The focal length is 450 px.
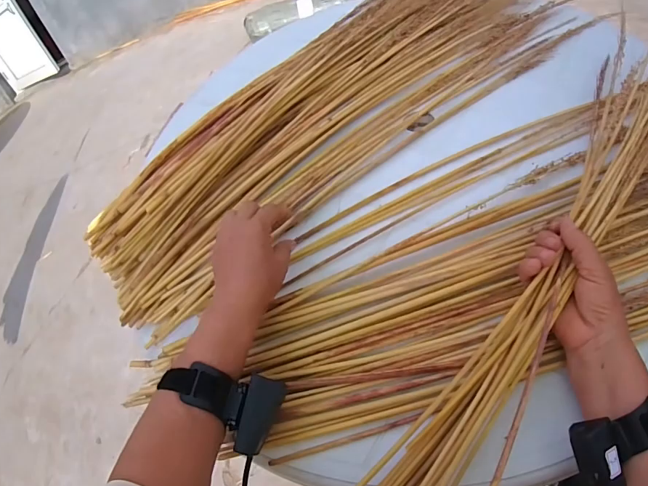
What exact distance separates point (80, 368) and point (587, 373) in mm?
1585

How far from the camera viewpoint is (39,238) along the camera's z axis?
184.2cm

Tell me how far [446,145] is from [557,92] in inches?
8.01

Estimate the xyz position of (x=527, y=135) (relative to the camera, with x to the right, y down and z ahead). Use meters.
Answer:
(0.248, -0.140, 0.506)

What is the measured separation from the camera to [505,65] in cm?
58.2

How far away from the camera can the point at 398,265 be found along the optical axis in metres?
0.44

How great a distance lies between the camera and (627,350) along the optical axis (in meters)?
0.29

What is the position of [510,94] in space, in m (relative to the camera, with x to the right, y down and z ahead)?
(0.252, -0.215, 0.562)

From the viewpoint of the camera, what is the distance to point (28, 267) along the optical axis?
176.3 cm

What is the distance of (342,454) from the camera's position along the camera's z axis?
36.7cm

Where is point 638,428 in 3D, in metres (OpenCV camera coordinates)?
(0.233, 0.137, 0.252)

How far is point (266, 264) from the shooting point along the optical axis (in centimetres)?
40.3

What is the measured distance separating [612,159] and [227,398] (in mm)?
429

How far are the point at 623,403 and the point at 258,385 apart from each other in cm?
30.0

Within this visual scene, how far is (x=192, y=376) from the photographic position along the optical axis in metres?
0.34

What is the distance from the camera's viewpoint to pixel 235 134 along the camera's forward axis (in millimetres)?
595

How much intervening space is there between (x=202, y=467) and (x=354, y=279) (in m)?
0.23

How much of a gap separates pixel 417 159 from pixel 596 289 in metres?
0.29
